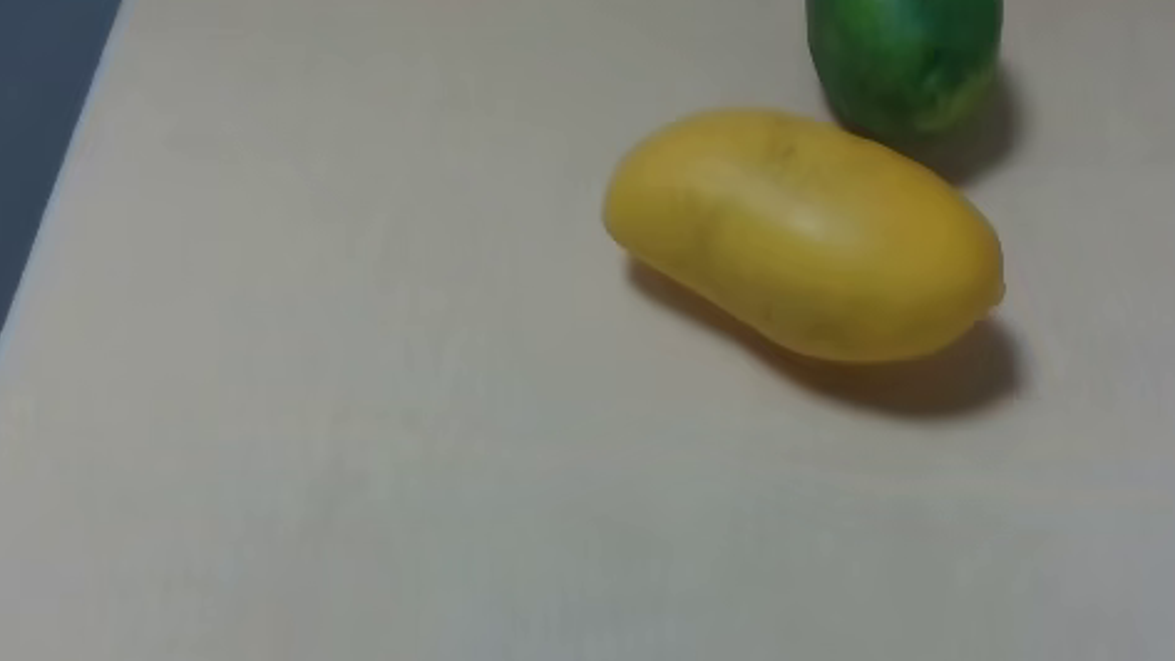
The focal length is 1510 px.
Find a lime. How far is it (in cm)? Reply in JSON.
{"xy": [900, 26], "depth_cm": 45.7}
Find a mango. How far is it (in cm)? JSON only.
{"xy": [808, 232], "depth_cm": 37.8}
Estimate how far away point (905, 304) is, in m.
0.378
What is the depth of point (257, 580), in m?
0.368
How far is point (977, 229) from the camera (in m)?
0.387
